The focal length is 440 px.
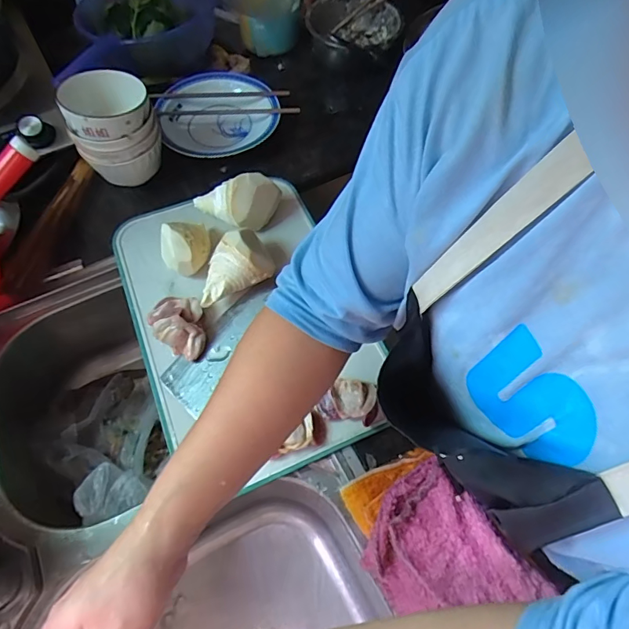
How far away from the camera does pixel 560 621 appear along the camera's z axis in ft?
0.860

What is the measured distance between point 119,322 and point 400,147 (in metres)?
0.544

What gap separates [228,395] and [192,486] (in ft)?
0.215

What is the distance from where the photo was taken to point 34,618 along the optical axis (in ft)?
1.392

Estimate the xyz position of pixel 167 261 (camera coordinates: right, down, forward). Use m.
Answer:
(-0.190, -0.069, 0.563)

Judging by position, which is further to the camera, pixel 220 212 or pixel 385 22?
pixel 385 22

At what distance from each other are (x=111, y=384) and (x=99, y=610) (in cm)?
46.1

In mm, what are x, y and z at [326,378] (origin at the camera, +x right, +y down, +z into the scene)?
(10, 51, 358)

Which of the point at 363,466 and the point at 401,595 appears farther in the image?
the point at 363,466

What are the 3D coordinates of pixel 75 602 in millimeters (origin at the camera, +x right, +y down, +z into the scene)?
(-148, 178, 277)

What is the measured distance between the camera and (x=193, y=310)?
546 mm

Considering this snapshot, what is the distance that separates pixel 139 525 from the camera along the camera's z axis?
0.978ft

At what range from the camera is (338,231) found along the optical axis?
1.057 ft

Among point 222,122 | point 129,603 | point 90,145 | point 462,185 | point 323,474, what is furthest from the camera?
point 222,122

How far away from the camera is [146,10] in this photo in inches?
29.37

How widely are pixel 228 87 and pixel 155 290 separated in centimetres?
38.9

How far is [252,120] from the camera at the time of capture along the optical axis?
724mm

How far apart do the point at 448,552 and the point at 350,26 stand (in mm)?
885

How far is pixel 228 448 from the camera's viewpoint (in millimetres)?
319

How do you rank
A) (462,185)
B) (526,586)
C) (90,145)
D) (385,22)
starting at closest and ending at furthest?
1. (462,185)
2. (526,586)
3. (90,145)
4. (385,22)

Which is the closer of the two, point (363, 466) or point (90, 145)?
point (363, 466)

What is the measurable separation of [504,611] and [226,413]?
0.727 feet

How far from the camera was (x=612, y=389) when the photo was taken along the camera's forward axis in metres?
0.221
